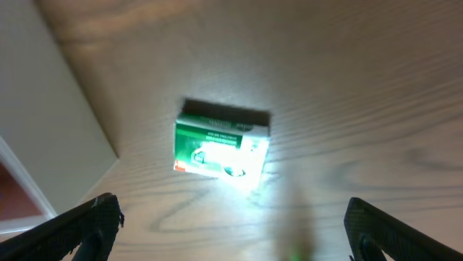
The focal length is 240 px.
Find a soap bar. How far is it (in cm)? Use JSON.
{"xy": [221, 148], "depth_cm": 21.2}
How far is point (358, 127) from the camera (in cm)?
21.8
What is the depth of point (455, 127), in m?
0.208
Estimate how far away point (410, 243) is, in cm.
6.2
